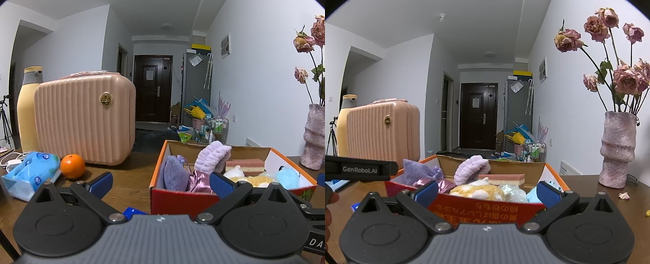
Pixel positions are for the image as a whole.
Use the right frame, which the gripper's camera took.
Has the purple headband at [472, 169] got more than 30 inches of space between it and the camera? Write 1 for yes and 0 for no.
0
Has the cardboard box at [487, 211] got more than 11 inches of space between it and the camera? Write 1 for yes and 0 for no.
0
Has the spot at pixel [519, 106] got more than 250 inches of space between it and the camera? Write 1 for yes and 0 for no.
0
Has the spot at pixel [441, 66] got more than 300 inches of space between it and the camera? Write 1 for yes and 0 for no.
0
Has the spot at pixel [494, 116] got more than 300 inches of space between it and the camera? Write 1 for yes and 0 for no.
0
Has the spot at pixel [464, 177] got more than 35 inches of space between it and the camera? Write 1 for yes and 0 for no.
0
